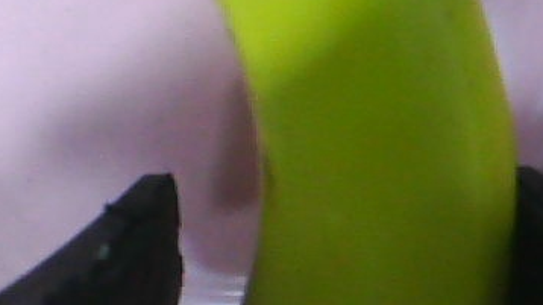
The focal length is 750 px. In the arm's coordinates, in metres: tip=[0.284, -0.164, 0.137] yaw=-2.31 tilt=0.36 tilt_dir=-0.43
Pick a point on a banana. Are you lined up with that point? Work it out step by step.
Banana: at (346, 17)
Spot straight below the gripper: (329, 259)
Offset right in the picture ~ 0.004 m
Offset up in the picture ~ 0.037 m
Picture right, in the arm's axes = (cos(yaw), sin(yaw)) = (cos(-2.31), sin(-2.31)) = (-0.674, -0.739)
Picture up, in the arm's axes = (-sin(yaw), cos(yaw)) = (0.739, -0.674)
Move = offset right * picture right + offset up * picture up = 0.004 * (-0.674, -0.739) + 0.037 * (0.739, -0.674) = (0.025, -0.028) m
New position = tip + move = (0.284, -0.164) + (0.025, -0.028) = (0.309, -0.192) m
Distance to move = sqrt(0.025**2 + (-0.028)**2) = 0.038 m
Lined up (within 0.02 m)? 0.038 >= 0.02, so no
